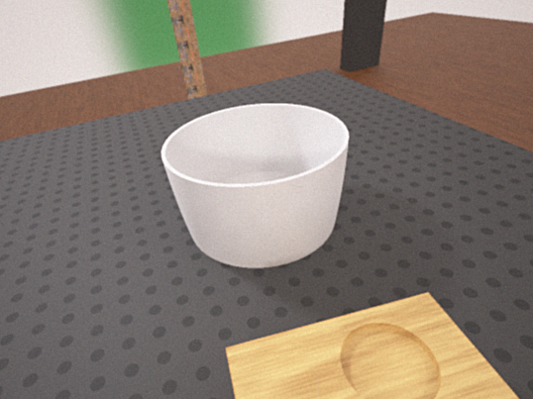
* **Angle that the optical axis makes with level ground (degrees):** 34
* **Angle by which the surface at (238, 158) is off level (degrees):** 85
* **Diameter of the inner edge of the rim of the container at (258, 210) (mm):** 122
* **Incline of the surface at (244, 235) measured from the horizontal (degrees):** 86
